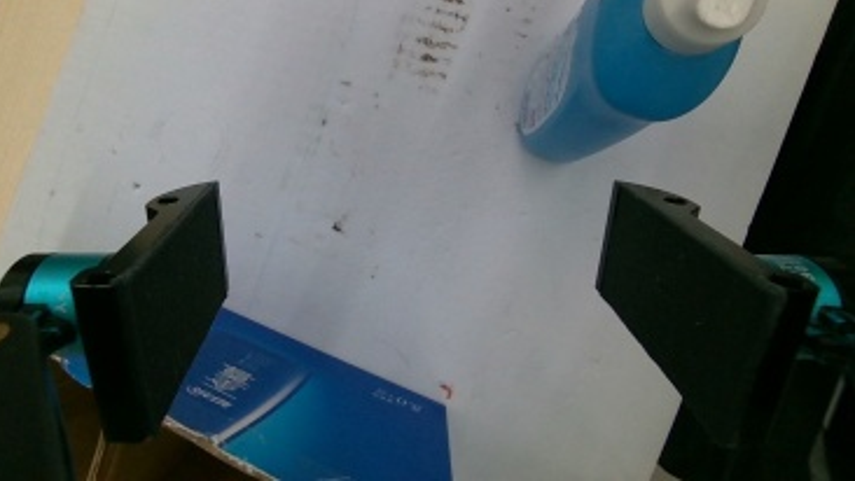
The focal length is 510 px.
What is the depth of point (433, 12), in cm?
35.6
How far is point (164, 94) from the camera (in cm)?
37.5
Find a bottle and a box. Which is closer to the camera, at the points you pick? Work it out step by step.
Bottle: at (638, 59), depth ≈ 18.4 cm
Box: at (281, 416), depth ≈ 24.0 cm
Compare the depths: 18.4 < 24.0
Closer: bottle
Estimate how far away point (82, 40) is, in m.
0.383
